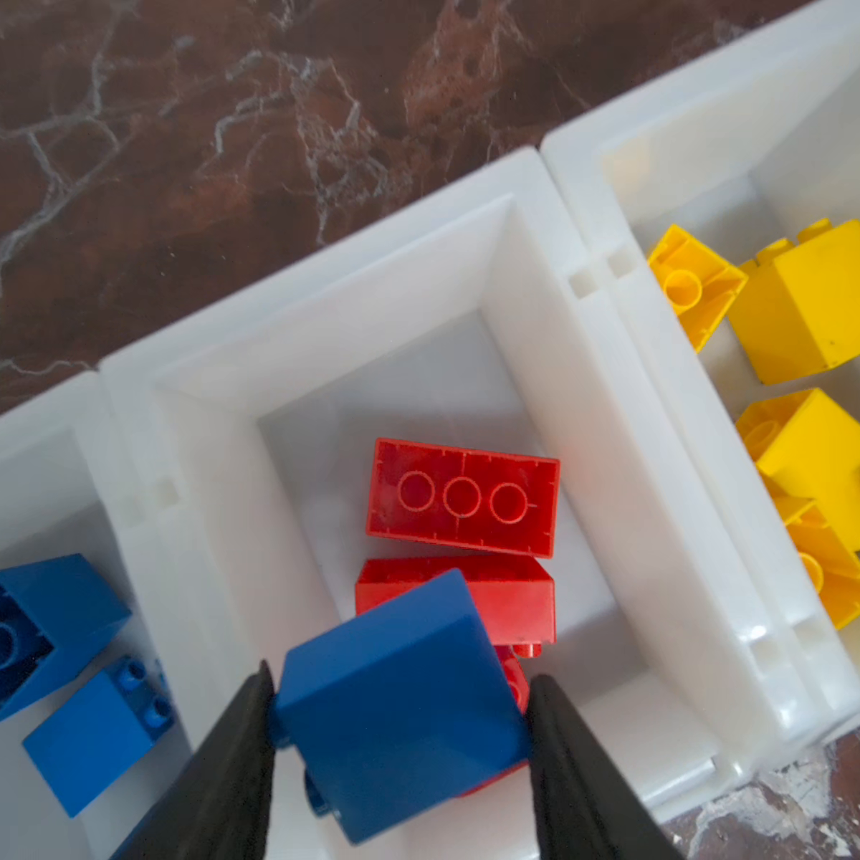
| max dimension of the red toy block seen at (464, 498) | 2.5 inches. |
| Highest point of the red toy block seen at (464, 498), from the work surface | 1.1 inches. |
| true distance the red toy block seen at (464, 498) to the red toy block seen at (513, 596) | 1.3 inches. |
